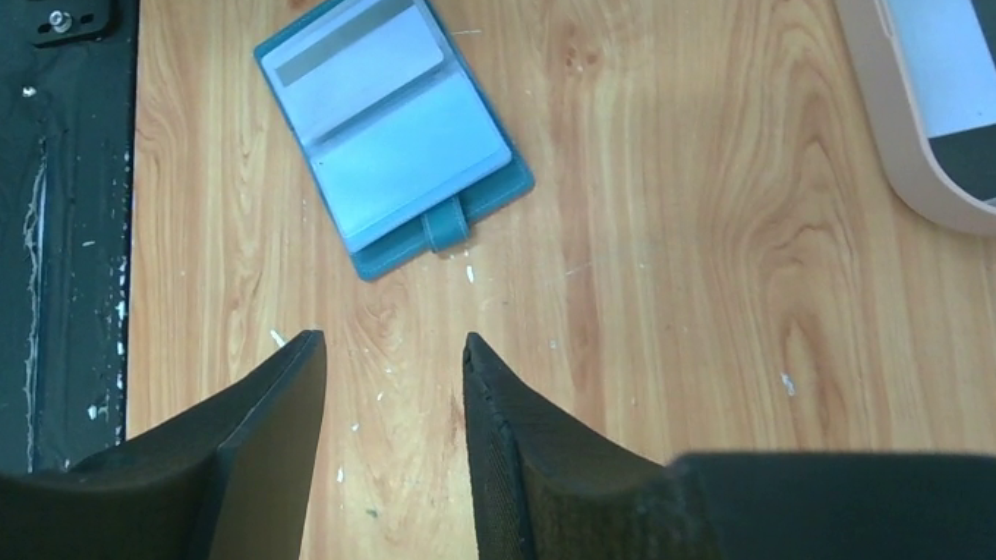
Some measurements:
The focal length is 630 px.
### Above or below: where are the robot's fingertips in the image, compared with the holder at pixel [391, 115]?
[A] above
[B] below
[B]

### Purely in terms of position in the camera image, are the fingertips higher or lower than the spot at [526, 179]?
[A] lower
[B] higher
[A]

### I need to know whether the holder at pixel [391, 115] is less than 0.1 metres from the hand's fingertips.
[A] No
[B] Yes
[A]

